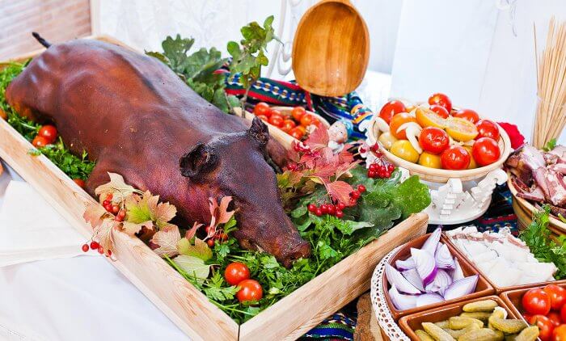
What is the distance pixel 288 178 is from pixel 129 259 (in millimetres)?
376

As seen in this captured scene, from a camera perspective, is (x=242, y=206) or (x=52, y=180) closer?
(x=242, y=206)

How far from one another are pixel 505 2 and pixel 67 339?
151 cm

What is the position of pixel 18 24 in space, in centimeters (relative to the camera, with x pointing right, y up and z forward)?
(-141, 78, 315)

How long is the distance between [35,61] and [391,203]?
3.47ft

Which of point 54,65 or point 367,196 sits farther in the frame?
point 54,65

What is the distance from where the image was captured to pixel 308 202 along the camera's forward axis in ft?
4.23

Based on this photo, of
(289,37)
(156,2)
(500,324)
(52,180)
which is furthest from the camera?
(156,2)

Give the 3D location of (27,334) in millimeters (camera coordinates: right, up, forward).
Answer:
(-546, -352, 1261)

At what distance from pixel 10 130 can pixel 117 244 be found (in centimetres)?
56

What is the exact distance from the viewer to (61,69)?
1570 mm

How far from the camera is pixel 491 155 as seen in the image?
1.38 meters

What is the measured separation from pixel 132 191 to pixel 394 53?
4.53 feet

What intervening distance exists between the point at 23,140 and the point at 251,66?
2.01ft

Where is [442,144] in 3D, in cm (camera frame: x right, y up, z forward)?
(37, 6, 138)

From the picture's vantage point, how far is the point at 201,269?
3.67 feet

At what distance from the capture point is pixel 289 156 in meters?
1.44

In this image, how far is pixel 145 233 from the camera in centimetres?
121

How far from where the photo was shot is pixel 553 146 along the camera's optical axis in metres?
1.47

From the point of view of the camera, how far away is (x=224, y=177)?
3.81 feet

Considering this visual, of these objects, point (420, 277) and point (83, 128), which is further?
point (83, 128)

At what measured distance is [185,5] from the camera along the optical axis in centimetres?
258

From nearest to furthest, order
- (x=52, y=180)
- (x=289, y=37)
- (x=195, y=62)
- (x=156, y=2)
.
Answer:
(x=52, y=180), (x=195, y=62), (x=289, y=37), (x=156, y=2)
